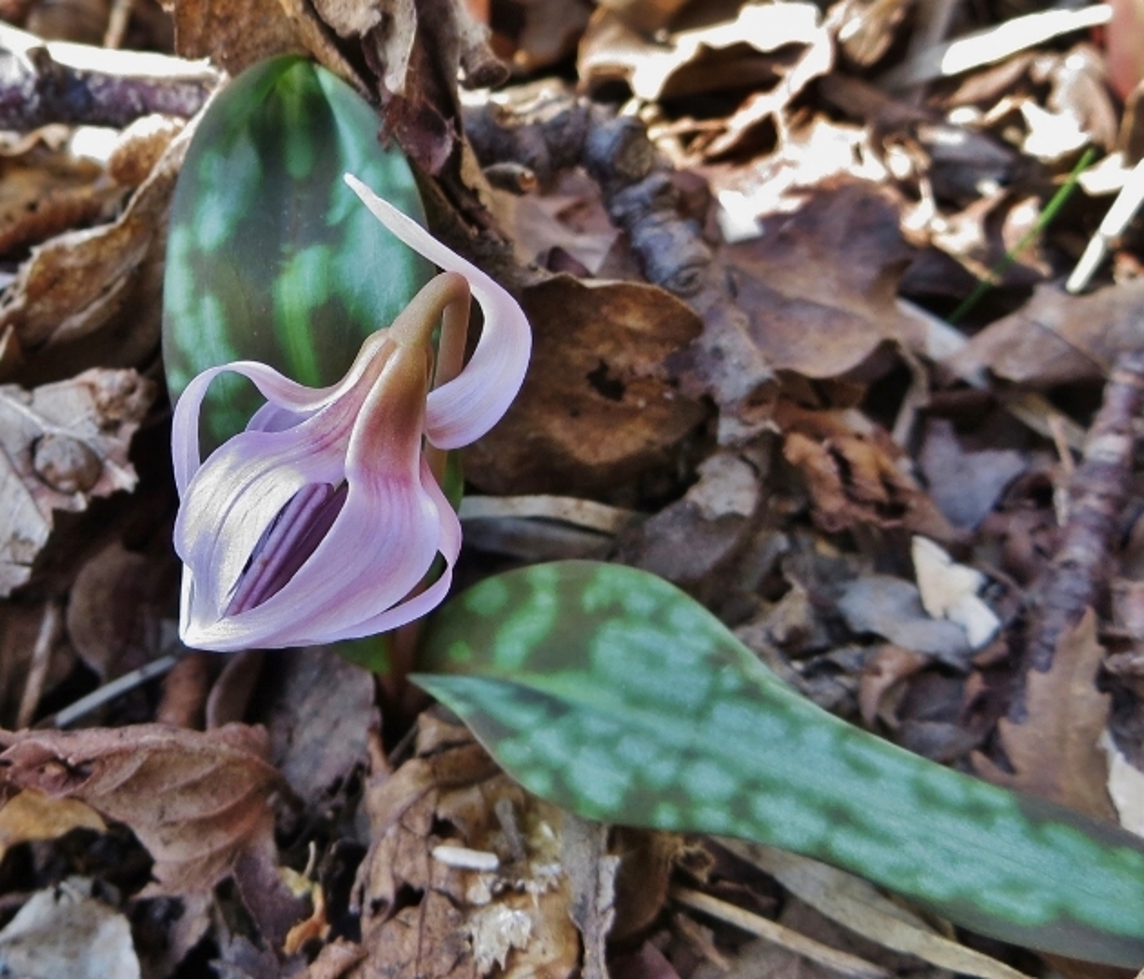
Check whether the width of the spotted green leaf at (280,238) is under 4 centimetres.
yes
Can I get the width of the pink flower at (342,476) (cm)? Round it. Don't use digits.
three centimetres
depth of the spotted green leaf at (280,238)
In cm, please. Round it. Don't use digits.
sixteen centimetres
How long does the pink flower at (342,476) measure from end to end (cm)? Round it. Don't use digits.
four centimetres
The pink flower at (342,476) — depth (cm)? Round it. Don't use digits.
thirteen centimetres
